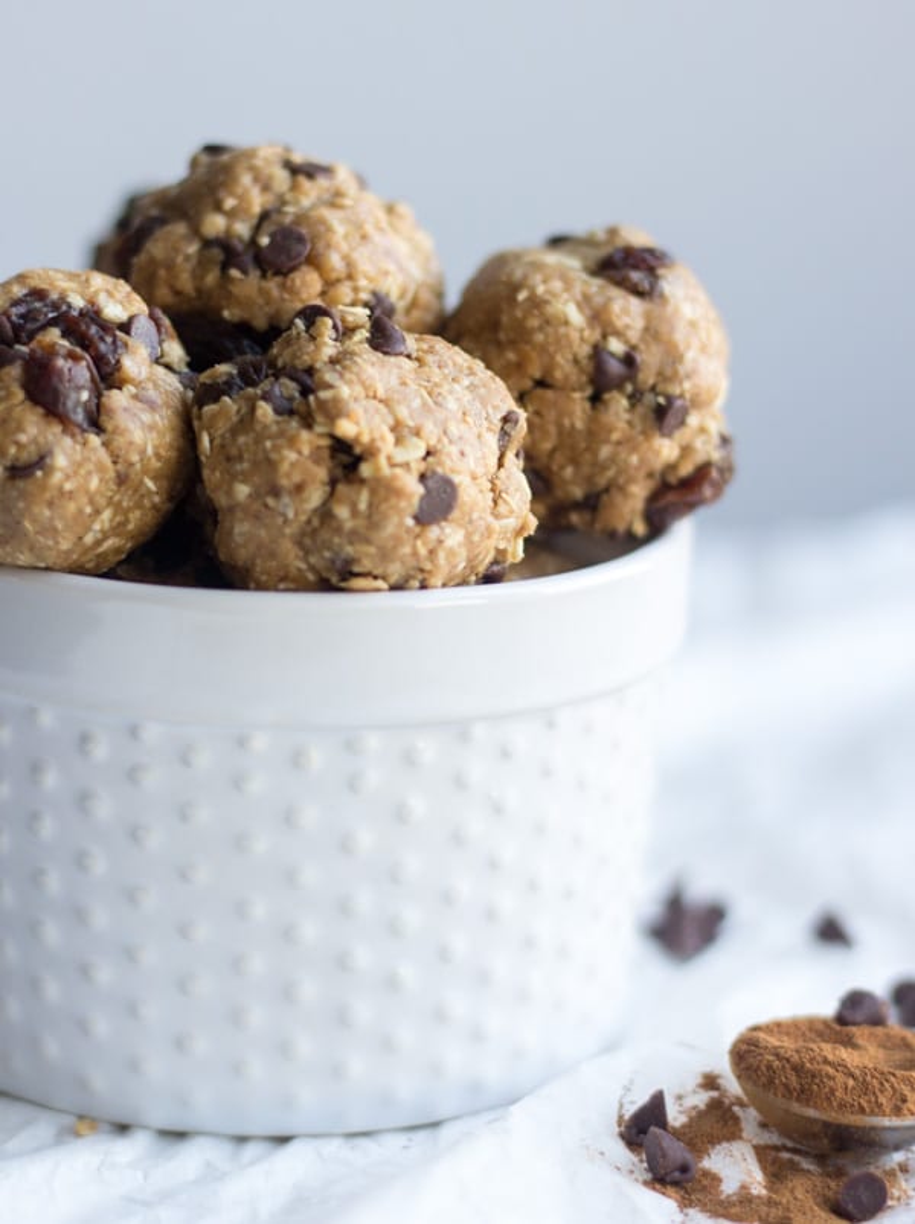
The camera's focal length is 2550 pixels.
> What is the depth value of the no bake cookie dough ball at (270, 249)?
Around 305 millimeters
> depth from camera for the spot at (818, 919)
Around 387 millimeters
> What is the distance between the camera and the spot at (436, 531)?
Around 285 millimeters
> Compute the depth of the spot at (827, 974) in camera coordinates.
Around 368 millimeters
